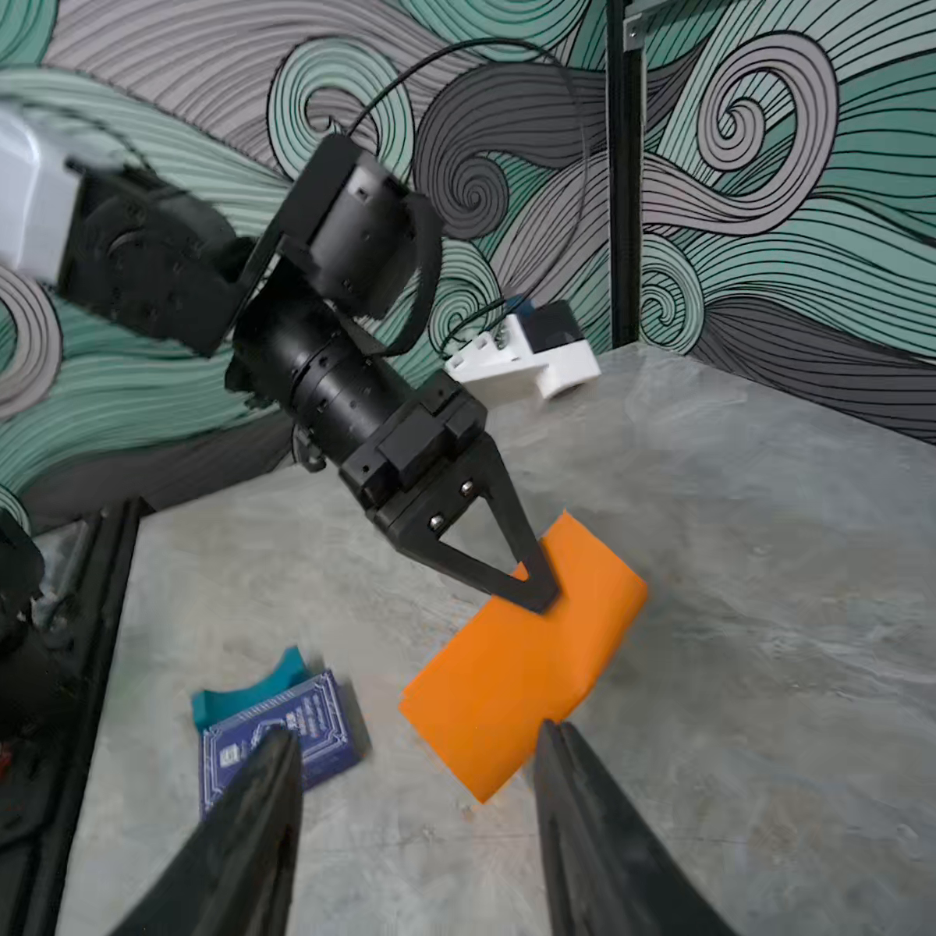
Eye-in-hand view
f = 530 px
How big is the sideways gap from the hand to the orange paper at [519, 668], and which way in millimetres? A rough figure will do. Don't use digits. Right: forty-seven millimetres.
What is the projected distance from the fingertips to the orange paper along the approach direction in millimetres? A rough figure will do. Don't use digits. One hundred nine millimetres.
